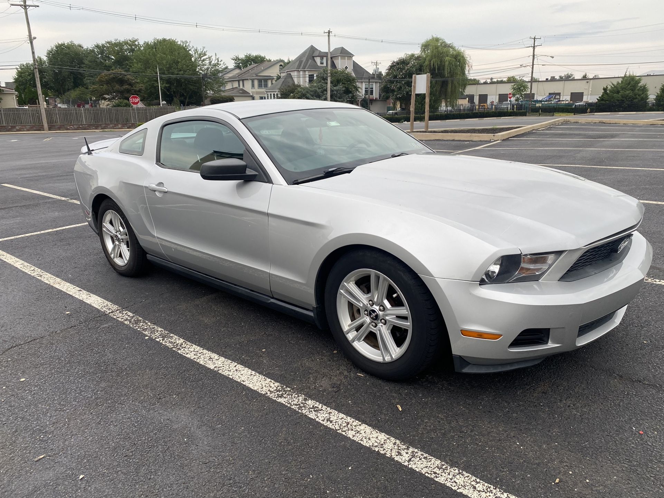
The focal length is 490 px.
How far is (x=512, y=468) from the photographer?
2205 millimetres

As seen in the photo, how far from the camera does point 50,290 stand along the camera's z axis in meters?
4.55

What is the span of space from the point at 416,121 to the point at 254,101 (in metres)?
52.8

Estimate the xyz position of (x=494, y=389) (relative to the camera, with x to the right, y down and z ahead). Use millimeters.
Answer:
(926, 799, 2820)

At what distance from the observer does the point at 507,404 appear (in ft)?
8.75

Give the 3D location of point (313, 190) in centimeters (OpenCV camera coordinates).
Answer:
(-11, -36, 304)

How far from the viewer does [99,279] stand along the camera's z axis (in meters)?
4.81

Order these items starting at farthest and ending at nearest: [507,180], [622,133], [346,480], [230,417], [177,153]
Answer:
[622,133] → [177,153] → [507,180] → [230,417] → [346,480]

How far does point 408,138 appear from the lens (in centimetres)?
439

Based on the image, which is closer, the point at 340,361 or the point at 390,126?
the point at 340,361

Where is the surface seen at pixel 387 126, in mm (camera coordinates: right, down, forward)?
(500, -1105, 4457)

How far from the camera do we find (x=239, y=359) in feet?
10.6

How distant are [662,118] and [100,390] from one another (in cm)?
4432

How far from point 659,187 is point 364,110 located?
6434 mm

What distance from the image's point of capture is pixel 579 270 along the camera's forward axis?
262 centimetres

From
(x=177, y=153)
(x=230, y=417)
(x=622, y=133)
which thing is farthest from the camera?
(x=622, y=133)

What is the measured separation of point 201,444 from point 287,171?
173cm

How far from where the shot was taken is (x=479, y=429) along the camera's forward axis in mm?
2479

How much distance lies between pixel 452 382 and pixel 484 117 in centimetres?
5999

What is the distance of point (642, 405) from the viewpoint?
260 cm

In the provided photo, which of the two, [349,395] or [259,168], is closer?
[349,395]

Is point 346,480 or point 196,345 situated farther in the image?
point 196,345

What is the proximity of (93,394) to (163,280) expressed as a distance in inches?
76.4
